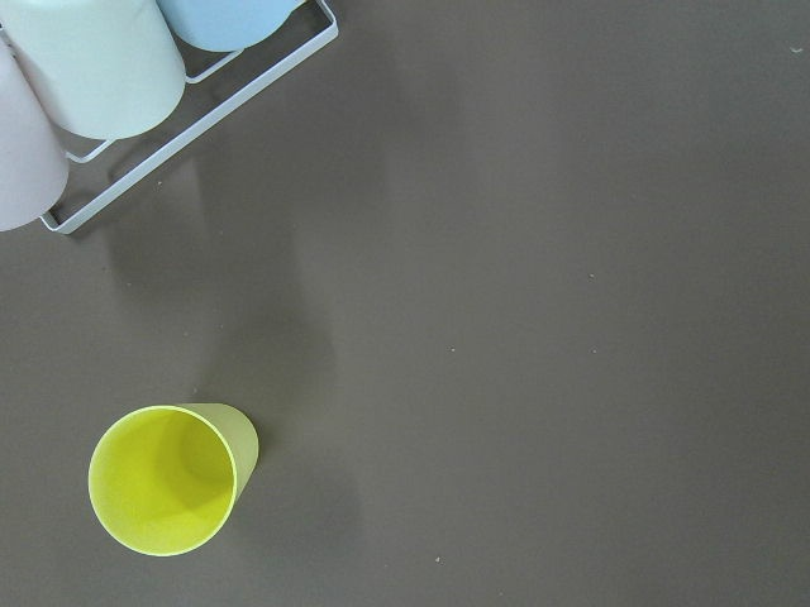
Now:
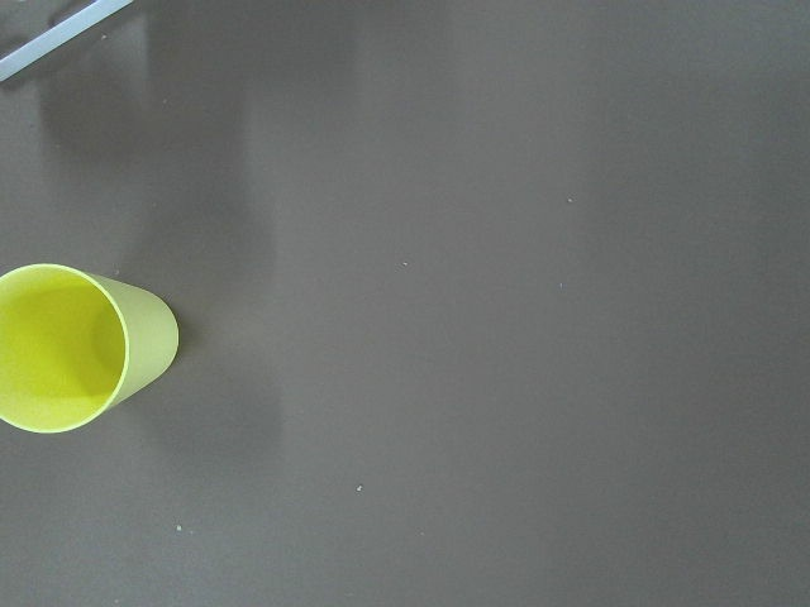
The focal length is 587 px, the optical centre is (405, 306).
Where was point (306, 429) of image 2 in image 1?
[383, 510]
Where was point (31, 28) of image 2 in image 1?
[94, 184]
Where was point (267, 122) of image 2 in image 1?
[314, 239]
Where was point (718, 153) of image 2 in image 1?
[717, 216]
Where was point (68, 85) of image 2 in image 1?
[133, 229]
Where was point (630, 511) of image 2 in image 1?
[687, 547]
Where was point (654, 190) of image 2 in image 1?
[665, 255]
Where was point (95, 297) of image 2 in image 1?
[181, 417]
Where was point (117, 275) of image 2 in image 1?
[196, 393]
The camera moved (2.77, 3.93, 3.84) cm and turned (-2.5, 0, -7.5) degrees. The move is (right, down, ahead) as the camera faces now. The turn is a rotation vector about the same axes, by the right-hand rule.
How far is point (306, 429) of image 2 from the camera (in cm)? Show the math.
Same point in image 1: (383, 510)
Lens distortion: small
With the camera's turn undone = (383, 510) rotated by (2.5, 0, 7.5) degrees = (359, 477)
Parallax in x = 359 − 306 = 53 px
Pixels from centre = 359 − 405 = -46 px
Depth = (focal length × move right − pixels from centre × move ahead) / parallax = (587 × 2.77 − (-46) × 3.84) / 53 = (1625.99 − (-176.64)) / 53 = 1802.63 / 53 = 34.0 cm
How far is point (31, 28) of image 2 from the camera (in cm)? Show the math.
Same point in image 1: (94, 184)
Lens distortion: small
With the camera's turn undone = (94, 184) rotated by (2.5, 0, 7.5) degrees = (111, 117)
Parallax in y = 117 − 28 = 89 px
Pixels from centre = 117 − 306 = -189 px
Depth = (focal length × move down − pixels from centre × move ahead) / parallax = (587 × 3.93 − (-189) × 3.84) / 89 = (2306.91 − (-725.76)) / 89 = 3032.67 / 89 = 34.1 cm
